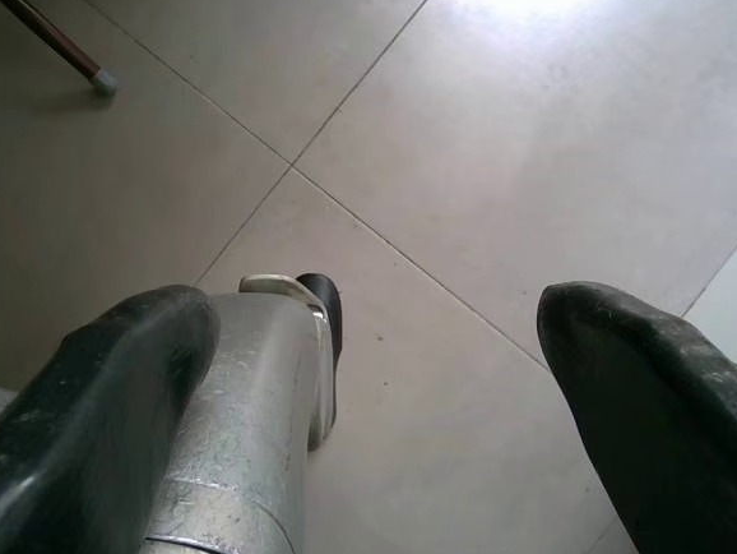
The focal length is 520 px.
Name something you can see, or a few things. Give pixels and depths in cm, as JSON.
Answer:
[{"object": "thin bench leg", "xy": [33, 26], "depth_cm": 54.6}]

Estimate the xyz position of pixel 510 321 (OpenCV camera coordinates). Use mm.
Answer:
(172, 53, 635)

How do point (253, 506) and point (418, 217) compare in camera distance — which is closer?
point (253, 506)

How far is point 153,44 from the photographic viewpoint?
0.632 m

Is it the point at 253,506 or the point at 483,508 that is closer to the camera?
the point at 253,506

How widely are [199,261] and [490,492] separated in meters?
0.451

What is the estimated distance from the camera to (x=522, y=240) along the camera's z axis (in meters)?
0.629

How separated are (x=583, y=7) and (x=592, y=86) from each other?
94 millimetres

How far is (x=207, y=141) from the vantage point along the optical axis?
631 mm

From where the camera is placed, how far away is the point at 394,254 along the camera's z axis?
62.9 centimetres

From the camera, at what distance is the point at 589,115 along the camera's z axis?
0.633 m

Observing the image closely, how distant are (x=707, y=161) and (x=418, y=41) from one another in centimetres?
38.1

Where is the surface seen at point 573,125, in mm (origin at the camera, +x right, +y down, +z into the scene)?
(249, -184, 633)

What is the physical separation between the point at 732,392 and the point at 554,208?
59.9 centimetres

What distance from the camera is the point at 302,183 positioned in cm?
62.6

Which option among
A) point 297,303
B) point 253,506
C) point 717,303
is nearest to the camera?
point 253,506

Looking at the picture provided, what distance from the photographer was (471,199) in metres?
0.626

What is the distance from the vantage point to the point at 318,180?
0.628 metres
